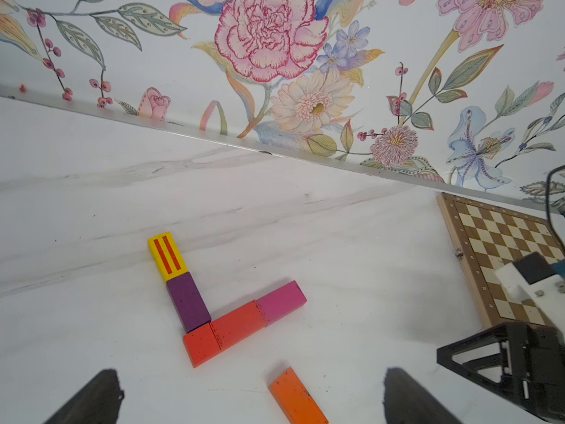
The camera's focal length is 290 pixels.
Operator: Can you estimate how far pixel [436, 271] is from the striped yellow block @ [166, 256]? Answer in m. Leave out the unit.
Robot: 0.402
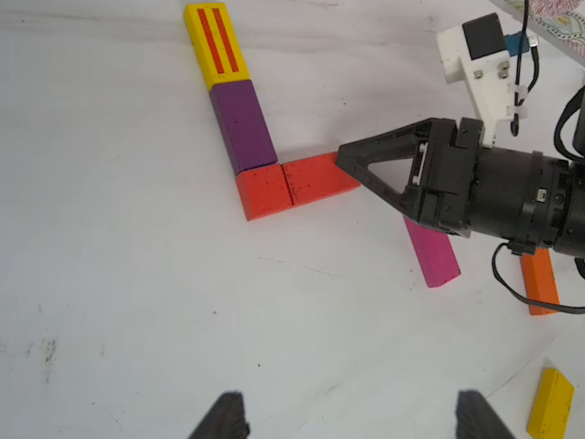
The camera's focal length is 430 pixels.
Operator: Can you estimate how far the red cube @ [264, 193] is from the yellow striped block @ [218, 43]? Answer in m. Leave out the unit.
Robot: 0.105
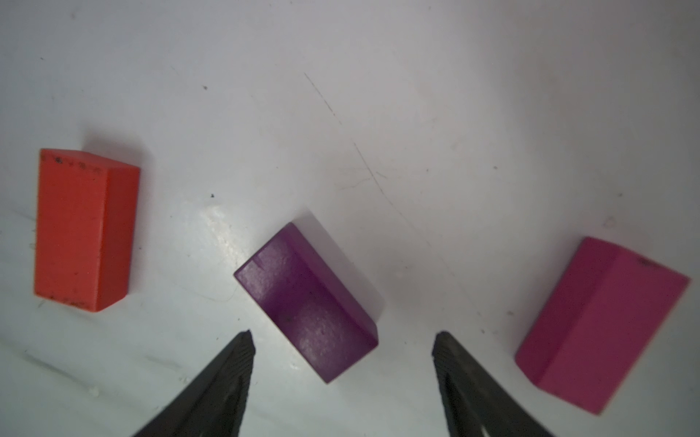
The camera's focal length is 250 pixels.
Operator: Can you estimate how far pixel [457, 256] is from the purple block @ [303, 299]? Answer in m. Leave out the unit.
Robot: 0.068
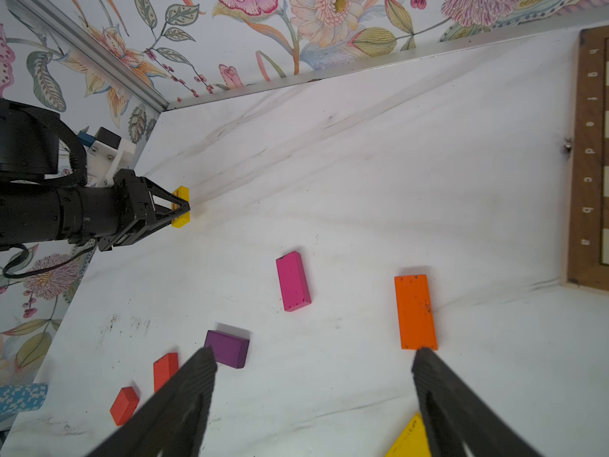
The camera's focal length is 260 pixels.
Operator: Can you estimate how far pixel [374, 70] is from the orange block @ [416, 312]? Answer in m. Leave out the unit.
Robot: 0.321
